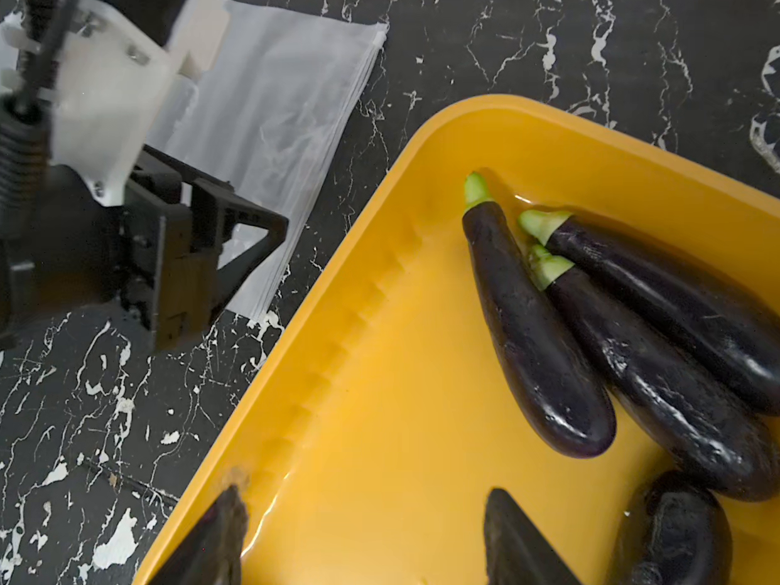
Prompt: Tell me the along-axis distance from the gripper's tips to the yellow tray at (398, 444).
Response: 5.1 in.

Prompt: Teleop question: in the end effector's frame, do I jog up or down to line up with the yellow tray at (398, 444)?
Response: Down.

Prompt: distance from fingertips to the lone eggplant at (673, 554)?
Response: 7.3 in.

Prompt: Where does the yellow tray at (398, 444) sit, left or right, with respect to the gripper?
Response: Right.

